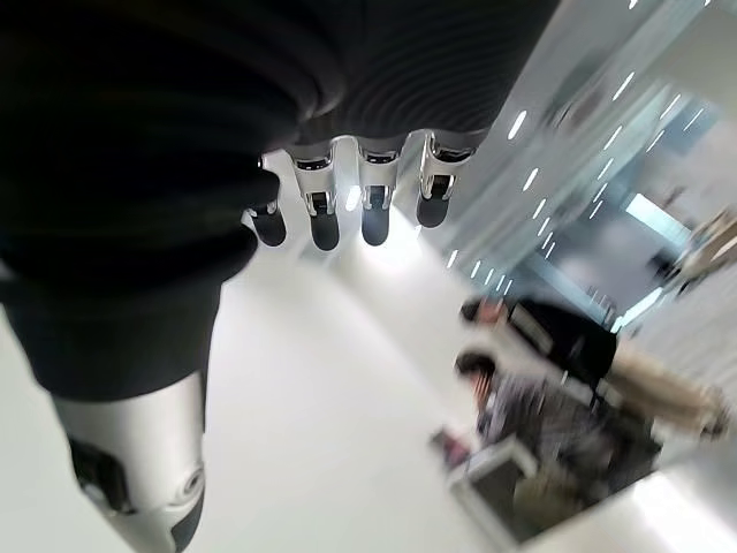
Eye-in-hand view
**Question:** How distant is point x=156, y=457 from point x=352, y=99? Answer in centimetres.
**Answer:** 8.5 cm

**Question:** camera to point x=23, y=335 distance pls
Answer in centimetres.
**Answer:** 5.9 cm

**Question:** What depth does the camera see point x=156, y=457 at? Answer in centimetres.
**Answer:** 7.5 cm

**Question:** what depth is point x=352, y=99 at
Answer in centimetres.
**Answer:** 7.6 cm

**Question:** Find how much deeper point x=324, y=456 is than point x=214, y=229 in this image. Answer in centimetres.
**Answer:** 130.3 cm

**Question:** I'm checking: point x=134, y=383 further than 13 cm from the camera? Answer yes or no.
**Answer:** No

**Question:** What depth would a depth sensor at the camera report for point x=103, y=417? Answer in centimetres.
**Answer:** 7.0 cm

